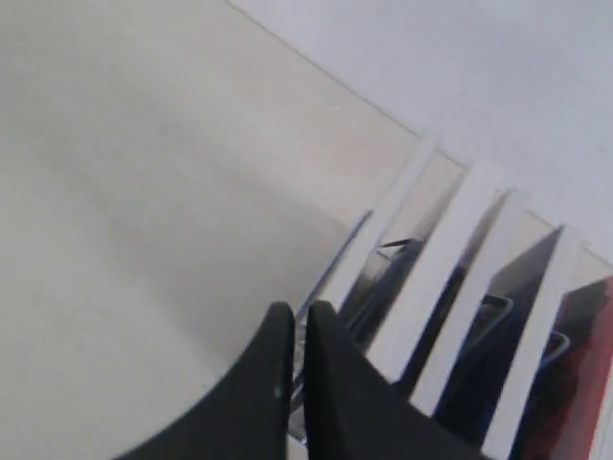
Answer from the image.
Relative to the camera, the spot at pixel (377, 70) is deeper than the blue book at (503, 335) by 296 mm.
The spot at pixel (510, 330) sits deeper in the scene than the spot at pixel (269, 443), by 197 mm.
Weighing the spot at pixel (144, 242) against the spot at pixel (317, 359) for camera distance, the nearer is the spot at pixel (317, 359).
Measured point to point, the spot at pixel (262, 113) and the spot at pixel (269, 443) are 512 mm apart.
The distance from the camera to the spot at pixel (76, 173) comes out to 461 mm.
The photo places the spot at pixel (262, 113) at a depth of 551 mm.
